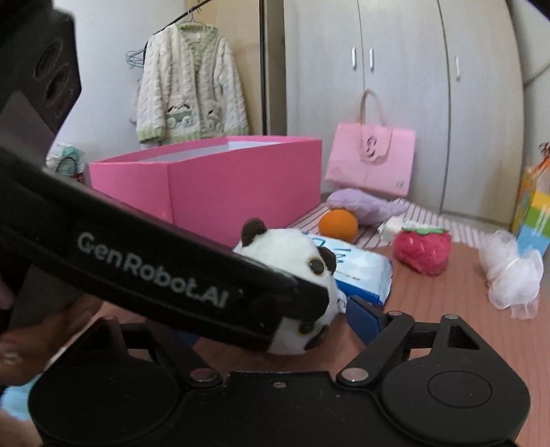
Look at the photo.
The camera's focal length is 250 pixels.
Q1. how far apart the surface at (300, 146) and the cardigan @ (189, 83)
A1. ~963 millimetres

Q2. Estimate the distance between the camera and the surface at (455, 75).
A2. ~641 millimetres

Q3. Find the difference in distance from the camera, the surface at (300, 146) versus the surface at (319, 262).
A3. ~189 millimetres

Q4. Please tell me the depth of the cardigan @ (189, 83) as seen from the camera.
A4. ~945 millimetres

